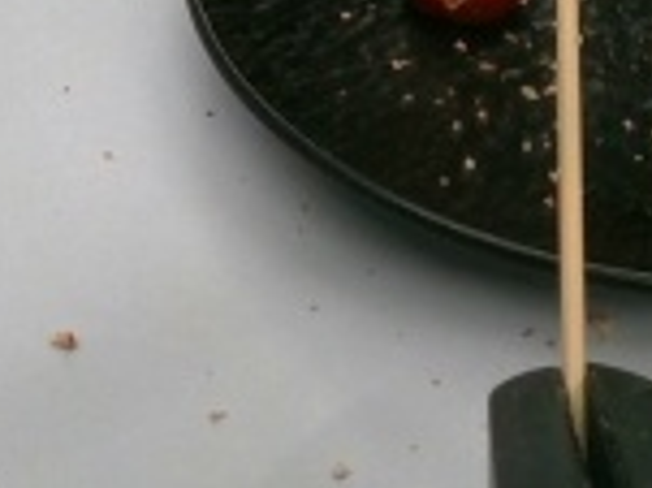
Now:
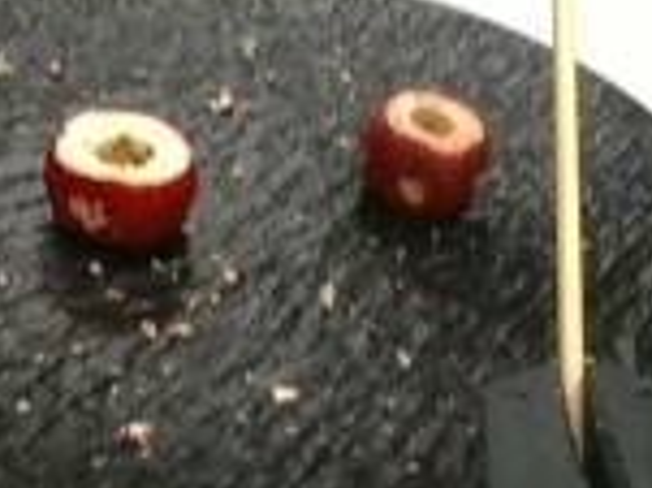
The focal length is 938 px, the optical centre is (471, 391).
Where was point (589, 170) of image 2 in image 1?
out of view
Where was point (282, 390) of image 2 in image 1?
out of view
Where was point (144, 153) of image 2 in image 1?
out of view
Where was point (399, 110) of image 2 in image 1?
out of view
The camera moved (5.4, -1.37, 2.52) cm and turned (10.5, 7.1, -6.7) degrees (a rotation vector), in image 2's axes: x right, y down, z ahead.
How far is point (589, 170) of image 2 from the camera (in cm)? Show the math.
Match in image 1: out of view, so can't triangulate
Estimated depth ≈ 25.1 cm
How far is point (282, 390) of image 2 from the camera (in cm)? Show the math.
Match in image 1: out of view, so can't triangulate
Estimated depth ≈ 17.7 cm
